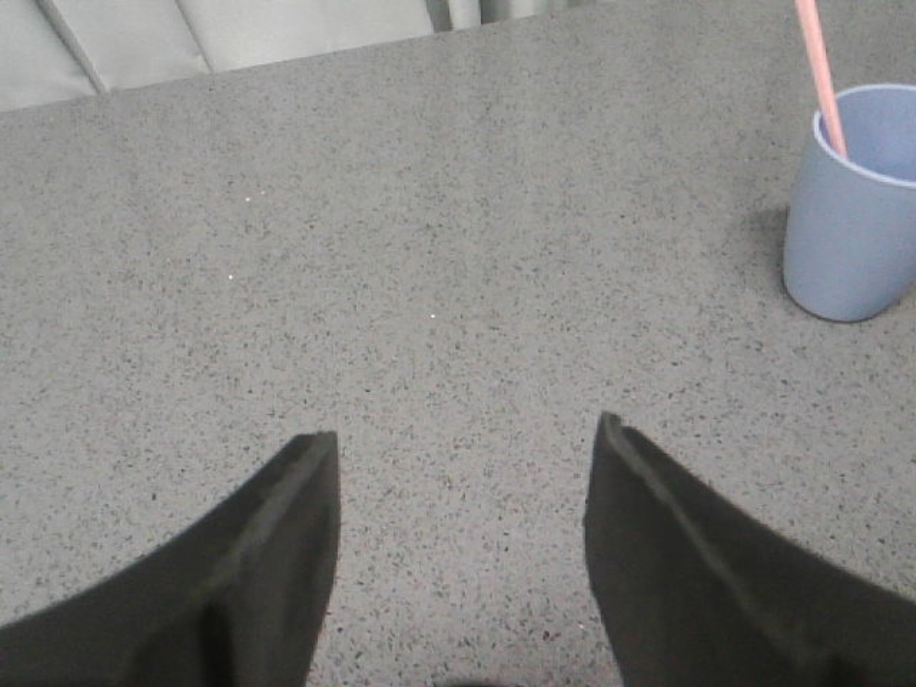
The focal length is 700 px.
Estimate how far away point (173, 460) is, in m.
0.361
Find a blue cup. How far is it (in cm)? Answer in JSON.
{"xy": [850, 235], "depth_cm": 32.7}
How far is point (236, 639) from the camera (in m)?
0.077
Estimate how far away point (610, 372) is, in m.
0.372
